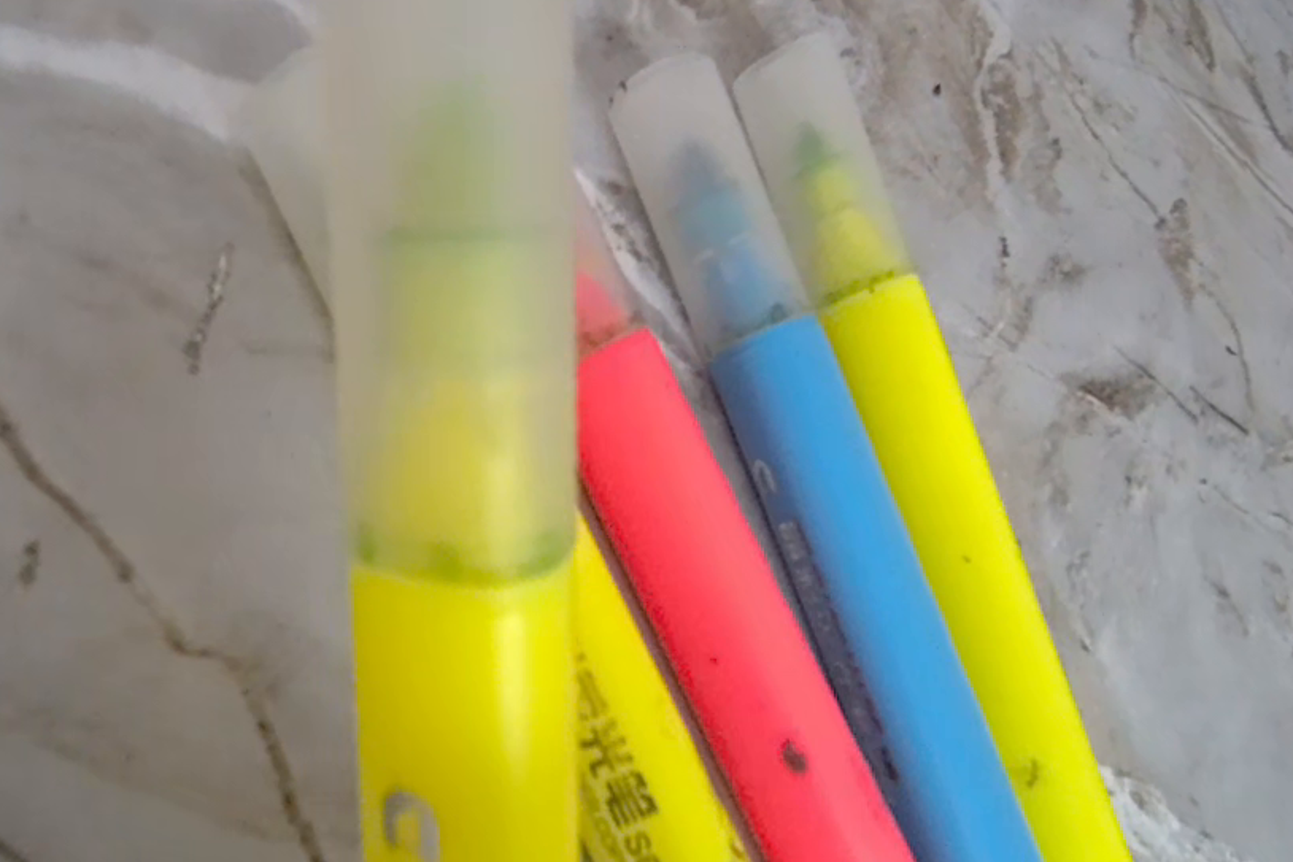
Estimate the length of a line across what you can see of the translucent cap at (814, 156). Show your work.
Physical span ≈ 3.5 cm
Edge pixels: (780, 49), (857, 289)
Span in pixels = sqrt((857 - 780)^2 + (289 - 49)^2) = 252 px
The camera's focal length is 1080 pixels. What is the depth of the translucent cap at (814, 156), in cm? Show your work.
Depth = focal length * physical span / span in pixels = 1080 * 3.5 / 252 = 15.0 cm
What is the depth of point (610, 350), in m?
0.126
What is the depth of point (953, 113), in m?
0.190
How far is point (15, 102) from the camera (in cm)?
11.3
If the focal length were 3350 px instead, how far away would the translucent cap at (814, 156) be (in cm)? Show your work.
Depth = focal length * physical span / span in pixels = 3350 * 3.5 / 252 = 46.5 cm
